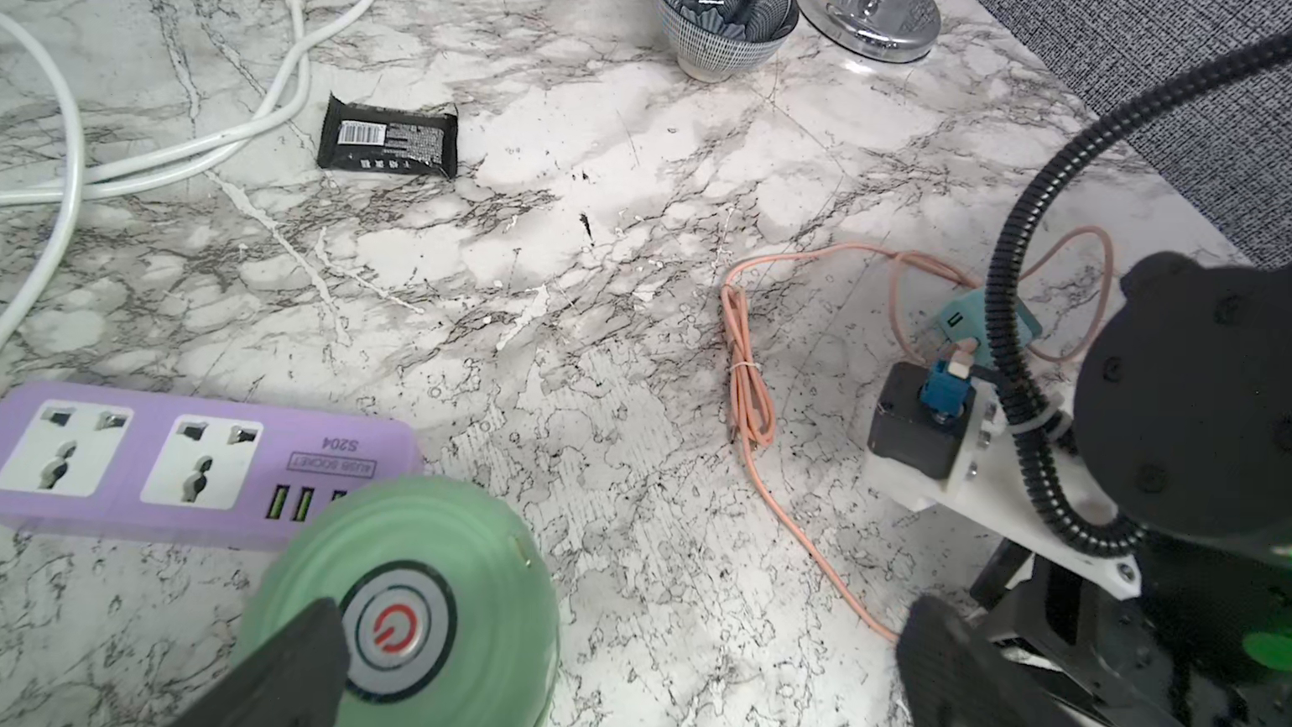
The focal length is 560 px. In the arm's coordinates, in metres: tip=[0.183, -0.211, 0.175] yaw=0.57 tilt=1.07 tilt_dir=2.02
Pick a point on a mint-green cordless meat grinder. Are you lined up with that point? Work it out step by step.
Mint-green cordless meat grinder: pixel (436, 576)
Spot straight below the gripper: (567, 648)
Error right in the image ≈ -0.034 m
Error up in the image ≈ 0.014 m
Image right, in the arm's axes = (cos(yaw), sin(yaw)) = (cos(0.57), sin(0.57)) = (0.842, 0.540)
Image up, in the arm's axes = (-sin(yaw), cos(yaw)) = (-0.540, 0.842)
Move = error right × image right + error up × image up = -0.034 × (0.842, 0.540) + 0.014 × (-0.540, 0.842) = (-0.036, -0.007) m
Goal = tip + move = (0.183, -0.211) + (-0.036, -0.007) = (0.147, -0.218) m
Distance to move = √((-0.036)² + (-0.007)²) = 0.037 m
Lined up (within 0.02 m)? 0.037 ≥ 0.02, so no
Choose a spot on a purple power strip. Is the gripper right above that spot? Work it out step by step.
Purple power strip: pixel (156, 454)
Spot straight below the gripper: (567, 648)
Error right in the image ≈ -0.150 m
Error up in the image ≈ 0.064 m
Image right, in the arm's axes = (cos(yaw), sin(yaw)) = (cos(0.57), sin(0.57)) = (0.842, 0.540)
Image up, in the arm's axes = (-sin(yaw), cos(yaw)) = (-0.540, 0.842)
Move = error right × image right + error up × image up = -0.150 × (0.842, 0.540) + 0.064 × (-0.540, 0.842) = (-0.161, -0.027) m
Goal = tip + move = (0.183, -0.211) + (-0.161, -0.027) = (0.022, -0.238) m
Distance to move = √((-0.161)² + (-0.027)²) = 0.163 m
Lined up (within 0.02 m)? 0.163 ≥ 0.02, so no
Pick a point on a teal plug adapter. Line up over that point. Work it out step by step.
Teal plug adapter: pixel (961, 323)
Spot straight below the gripper: (567, 648)
Error right in the image ≈ 0.254 m
Error up in the image ≈ 0.174 m
Image right, in the arm's axes = (cos(yaw), sin(yaw)) = (cos(0.57), sin(0.57)) = (0.842, 0.540)
Image up, in the arm's axes = (-sin(yaw), cos(yaw)) = (-0.540, 0.842)
Move = error right × image right + error up × image up = 0.254 × (0.842, 0.540) + 0.174 × (-0.540, 0.842) = (0.120, 0.284) m
Goal = tip + move = (0.183, -0.211) + (0.120, 0.284) = (0.303, 0.073) m
Distance to move = √(0.120² + 0.284²) = 0.308 m
Already lined up (within 0.02 m)? 0.308 ≥ 0.02, so no
